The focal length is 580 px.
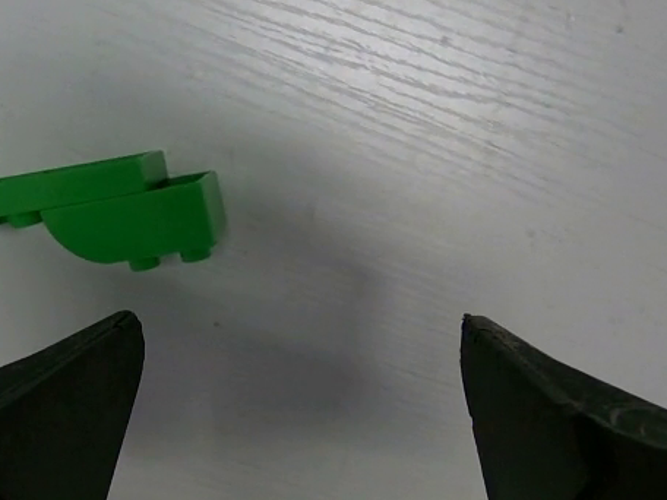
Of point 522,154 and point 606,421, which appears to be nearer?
point 606,421

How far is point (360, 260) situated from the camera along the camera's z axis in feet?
0.675

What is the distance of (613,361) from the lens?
22.2cm

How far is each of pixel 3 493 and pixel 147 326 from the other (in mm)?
123

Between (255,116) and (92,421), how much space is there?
112mm

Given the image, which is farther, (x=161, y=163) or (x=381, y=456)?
(x=381, y=456)

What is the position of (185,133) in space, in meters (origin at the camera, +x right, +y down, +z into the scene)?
(-0.050, -0.039, 0.191)

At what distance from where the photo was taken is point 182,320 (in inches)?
8.13

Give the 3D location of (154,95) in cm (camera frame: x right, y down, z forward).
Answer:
(-5.9, -5.1, 18.8)

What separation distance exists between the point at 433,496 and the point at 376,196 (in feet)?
0.411

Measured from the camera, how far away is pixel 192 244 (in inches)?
6.64

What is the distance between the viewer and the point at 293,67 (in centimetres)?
18.9

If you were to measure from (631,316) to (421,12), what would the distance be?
0.136 metres

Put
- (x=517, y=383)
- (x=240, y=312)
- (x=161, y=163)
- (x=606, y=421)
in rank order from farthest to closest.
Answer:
(x=240, y=312) → (x=161, y=163) → (x=517, y=383) → (x=606, y=421)

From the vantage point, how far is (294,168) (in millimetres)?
197

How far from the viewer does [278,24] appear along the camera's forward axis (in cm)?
18.5

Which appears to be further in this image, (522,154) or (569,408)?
(522,154)

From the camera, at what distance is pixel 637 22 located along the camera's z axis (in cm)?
19.3

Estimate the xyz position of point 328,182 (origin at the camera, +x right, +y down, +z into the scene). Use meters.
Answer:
(-0.002, -0.023, 0.198)

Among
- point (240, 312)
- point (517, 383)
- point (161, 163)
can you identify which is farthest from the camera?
point (240, 312)

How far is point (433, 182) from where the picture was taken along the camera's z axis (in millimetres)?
201

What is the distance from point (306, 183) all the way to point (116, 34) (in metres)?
0.077

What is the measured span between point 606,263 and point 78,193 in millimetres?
182
